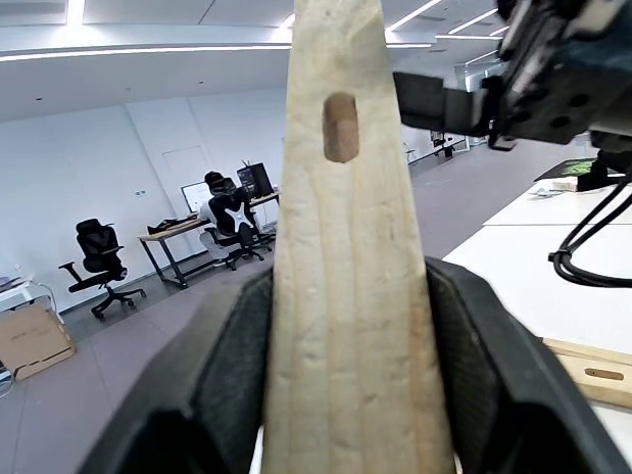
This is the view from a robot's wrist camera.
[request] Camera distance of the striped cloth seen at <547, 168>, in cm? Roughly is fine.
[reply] I'd need a view that shows the striped cloth, and this one doesn't.
[request] So how far is the leg seen at <344, 249> from point <347, 161>, in cm? Roughly is fine.
[reply] ~3 centimeters
